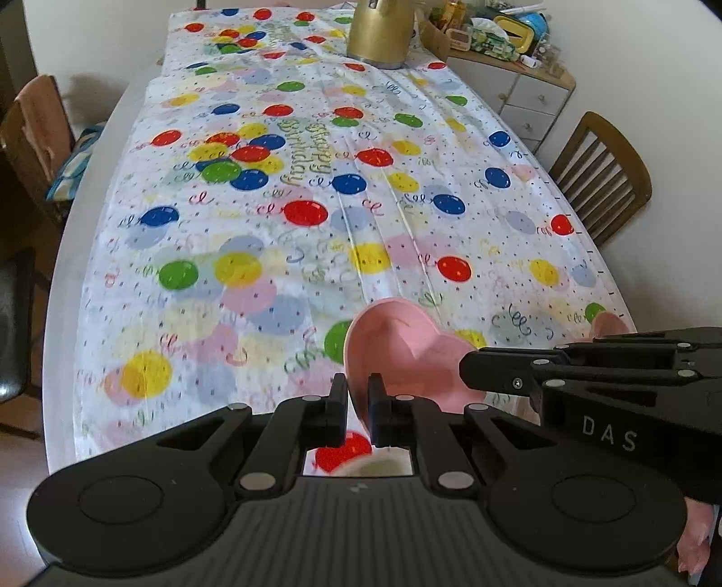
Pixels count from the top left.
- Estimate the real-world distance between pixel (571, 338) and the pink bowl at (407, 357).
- 32 centimetres.
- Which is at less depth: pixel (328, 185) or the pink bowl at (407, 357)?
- The pink bowl at (407, 357).
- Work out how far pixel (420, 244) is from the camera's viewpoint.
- 39 centimetres.
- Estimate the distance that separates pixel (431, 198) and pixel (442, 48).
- 66 centimetres.
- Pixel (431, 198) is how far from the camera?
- 43 centimetres.
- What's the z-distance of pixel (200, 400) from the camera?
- 27 centimetres.
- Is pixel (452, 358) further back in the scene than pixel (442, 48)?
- Nope.
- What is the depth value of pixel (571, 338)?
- 36 centimetres.
